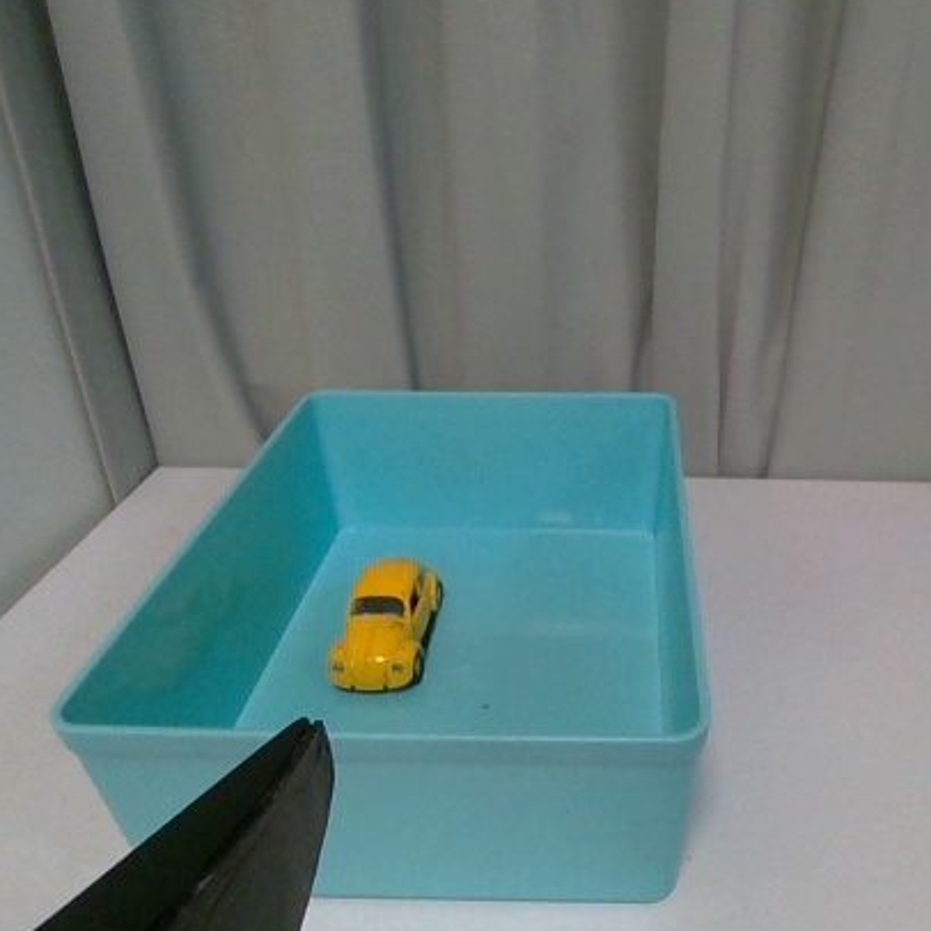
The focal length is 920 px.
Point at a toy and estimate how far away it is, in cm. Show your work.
Pixel: (386, 624)
Edges: (347, 616), (427, 638)
Apparent size = √((427 - 347)² + (638 - 616)²) = 83 px
Real size ≈ 4.3 cm
Distance from the camera = focal length × real size / apparent size = 920 × 4.3 / 83 = 47.7 cm
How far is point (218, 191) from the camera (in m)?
0.58
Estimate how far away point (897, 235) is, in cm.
57.7
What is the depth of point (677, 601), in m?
0.42
